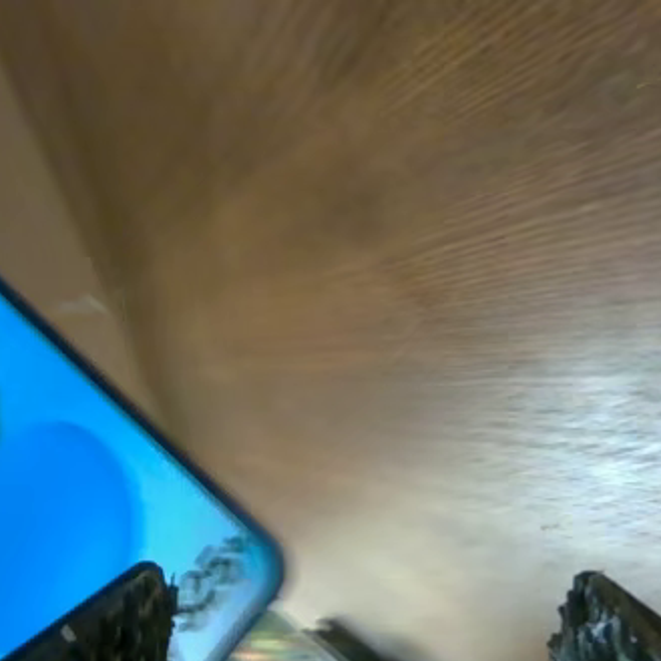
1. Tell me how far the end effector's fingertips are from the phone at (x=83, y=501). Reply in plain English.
Measured at the fingertips, my distance to the phone at (x=83, y=501) is 9.2 centimeters.
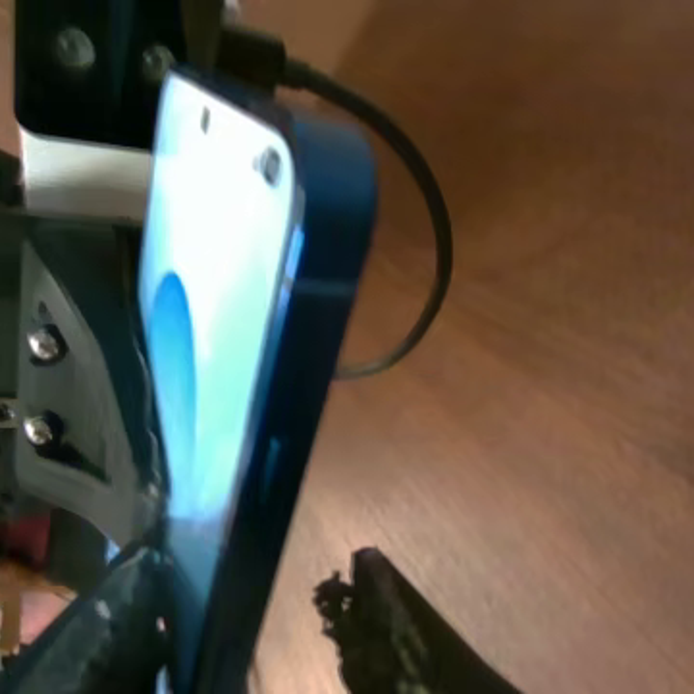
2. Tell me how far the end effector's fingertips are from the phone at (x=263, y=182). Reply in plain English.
Measured at the fingertips, my distance to the phone at (x=263, y=182) is 6.0 centimeters.
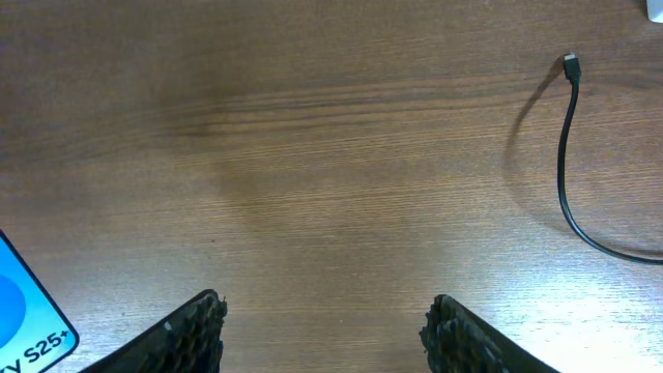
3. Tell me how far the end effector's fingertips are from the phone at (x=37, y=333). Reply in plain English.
Measured at the fingertips, my distance to the phone at (x=37, y=333) is 23.6 centimeters.
